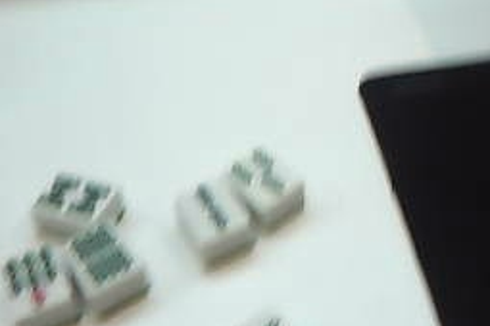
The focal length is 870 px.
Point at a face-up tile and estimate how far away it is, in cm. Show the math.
Pixel: (106, 263)
Edge pixels: (93, 229), (121, 305)
Size in pixels = √((121 - 93)² + (305 - 229)²) = 81 px
Actual size ≈ 4.7 cm
Distance = focal length × actual size / size in pixels = 870 × 4.7 / 81 = 50.5 cm
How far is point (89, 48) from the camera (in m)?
0.677
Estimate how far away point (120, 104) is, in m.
0.624
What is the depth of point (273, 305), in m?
0.481
